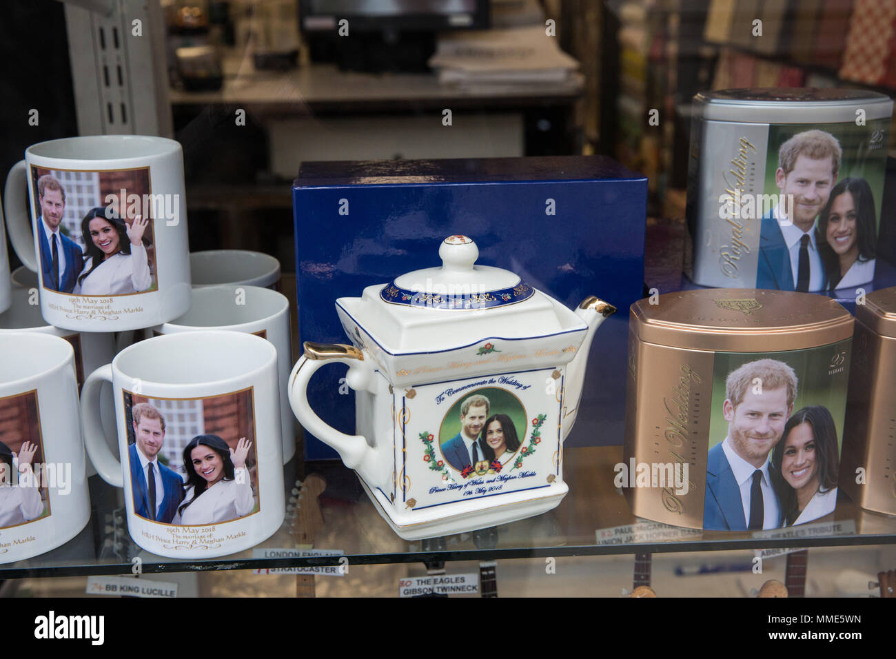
<question>3 inches: is the copper tea tin at x=701, y=369 wider than that?</question>
<answer>yep</answer>
<question>Any idea how wide the blue gift box at x=507, y=231 is?</question>
<answer>approx. 7.3 inches</answer>
<question>Estimate the physical length of the tin lid at x=740, y=321 from the picture.</question>
<answer>approx. 4.4 inches</answer>
<question>i need the depth for the blue gift box at x=507, y=231</question>
<answer>approx. 28.5 inches</answer>
